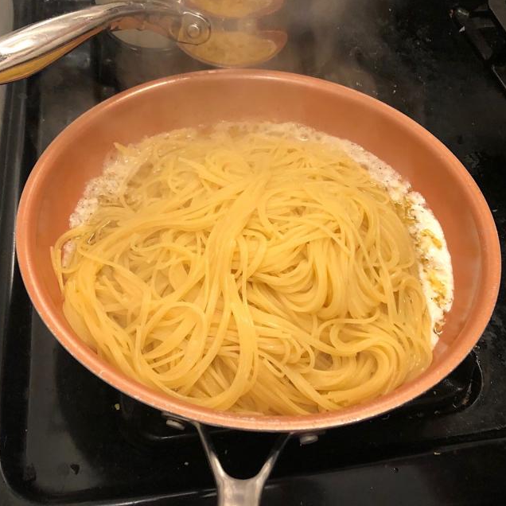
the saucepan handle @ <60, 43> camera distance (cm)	46.5
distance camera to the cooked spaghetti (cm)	47.3
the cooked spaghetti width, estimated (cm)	24.1
